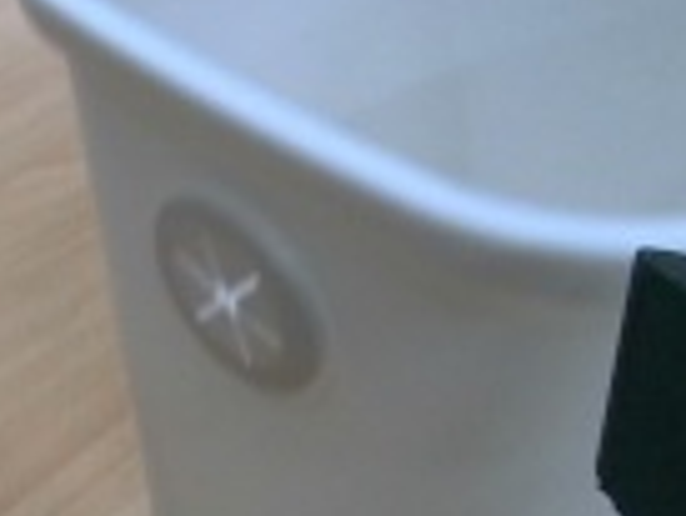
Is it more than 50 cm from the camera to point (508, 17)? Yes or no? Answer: no
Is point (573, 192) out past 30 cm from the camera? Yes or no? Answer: no
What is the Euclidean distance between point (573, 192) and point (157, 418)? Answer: 11 cm
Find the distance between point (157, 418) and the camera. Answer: 21 cm
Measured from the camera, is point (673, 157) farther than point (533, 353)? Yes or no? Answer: yes
